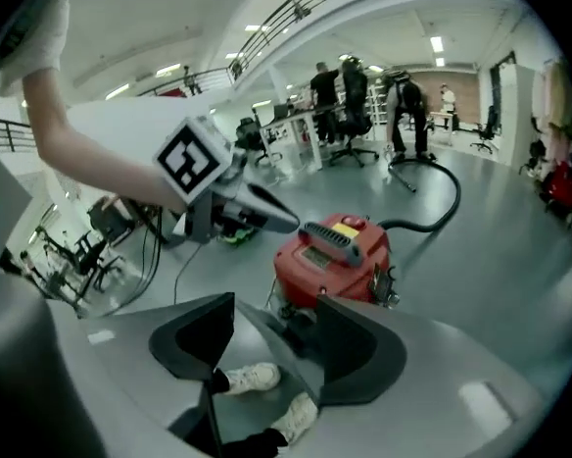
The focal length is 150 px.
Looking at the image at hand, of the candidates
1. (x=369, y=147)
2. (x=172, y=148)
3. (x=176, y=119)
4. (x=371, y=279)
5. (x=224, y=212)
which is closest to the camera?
(x=172, y=148)

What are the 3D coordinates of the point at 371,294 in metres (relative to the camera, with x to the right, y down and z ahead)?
(0.149, 0.114, 0.228)

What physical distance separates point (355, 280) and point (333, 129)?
183.9 cm

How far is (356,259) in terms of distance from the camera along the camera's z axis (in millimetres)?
233

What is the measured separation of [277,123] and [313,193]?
3.933ft

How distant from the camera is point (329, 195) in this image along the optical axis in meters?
1.240

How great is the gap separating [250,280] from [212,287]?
26.8 cm

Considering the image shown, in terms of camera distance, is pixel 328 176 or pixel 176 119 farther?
pixel 176 119

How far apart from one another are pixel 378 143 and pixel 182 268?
3.199 metres

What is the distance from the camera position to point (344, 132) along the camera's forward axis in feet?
4.829

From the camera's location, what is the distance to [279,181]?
1.800 metres

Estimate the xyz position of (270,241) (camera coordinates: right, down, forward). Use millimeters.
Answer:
(-104, 88, 1004)

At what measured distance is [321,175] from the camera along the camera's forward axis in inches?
63.77

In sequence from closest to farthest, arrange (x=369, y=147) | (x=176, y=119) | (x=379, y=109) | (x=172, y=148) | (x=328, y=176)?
(x=172, y=148), (x=328, y=176), (x=369, y=147), (x=176, y=119), (x=379, y=109)

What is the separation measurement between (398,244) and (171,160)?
0.935 metres

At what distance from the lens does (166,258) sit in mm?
1206

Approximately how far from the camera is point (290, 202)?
133.8cm

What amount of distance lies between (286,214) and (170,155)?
0.575 feet

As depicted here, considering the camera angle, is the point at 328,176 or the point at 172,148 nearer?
the point at 172,148

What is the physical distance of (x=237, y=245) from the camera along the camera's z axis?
1069 millimetres

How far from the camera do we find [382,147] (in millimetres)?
1894

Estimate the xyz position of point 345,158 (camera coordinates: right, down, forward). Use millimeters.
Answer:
(829, -966, 1850)
